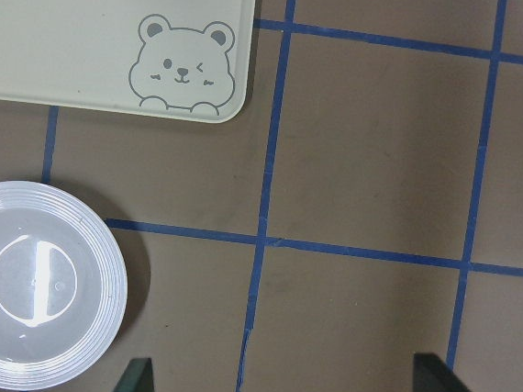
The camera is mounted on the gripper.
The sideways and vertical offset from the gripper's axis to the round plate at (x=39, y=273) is 246mm to the left and 46mm down.
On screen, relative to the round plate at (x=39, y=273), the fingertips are lower.
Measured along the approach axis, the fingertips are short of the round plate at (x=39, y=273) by 311mm.
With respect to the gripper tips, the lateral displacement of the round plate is 246mm to the left.
